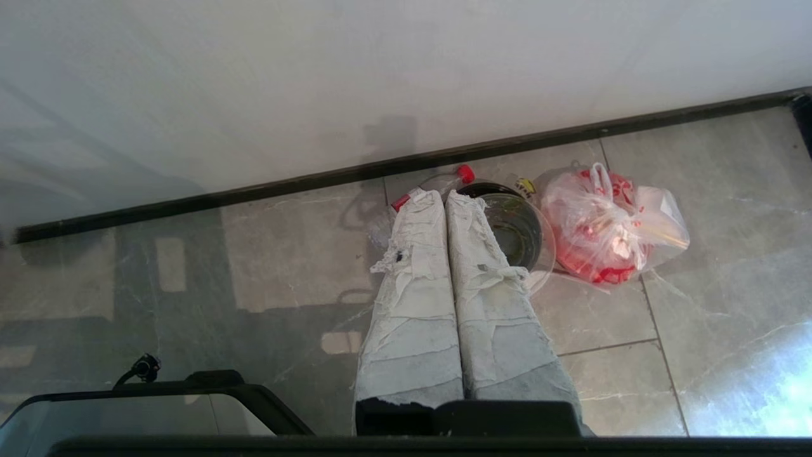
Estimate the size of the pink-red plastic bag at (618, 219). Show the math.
Actual span: about 18.9 cm
Edge pixels: (555, 239), (675, 202)
Apparent span = sqrt((675 - 555)^2 + (239 - 202)^2) = 126 px
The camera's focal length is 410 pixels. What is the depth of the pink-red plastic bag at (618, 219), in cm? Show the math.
Distance = focal length * actual span / apparent span = 410 * 18.9 / 126 = 61.5 cm
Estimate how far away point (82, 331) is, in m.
0.724
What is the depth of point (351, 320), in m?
0.701
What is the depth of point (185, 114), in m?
0.498
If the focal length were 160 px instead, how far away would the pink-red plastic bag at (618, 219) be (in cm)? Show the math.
Distance = focal length * actual span / apparent span = 160 * 18.9 / 126 = 24.0 cm
